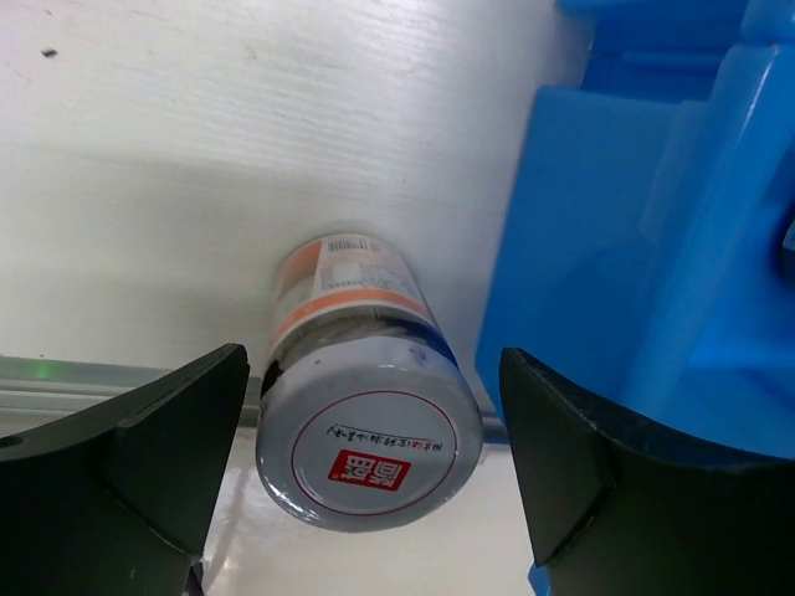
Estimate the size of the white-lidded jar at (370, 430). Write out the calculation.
Real size ≈ 9.4 cm
Edge pixels: (359, 530), (392, 247)
Size in the image = √((392 − 359)² + (530 − 247)²) = 285 px
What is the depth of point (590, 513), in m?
0.080
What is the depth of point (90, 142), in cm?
16.7
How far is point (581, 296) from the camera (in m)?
0.129
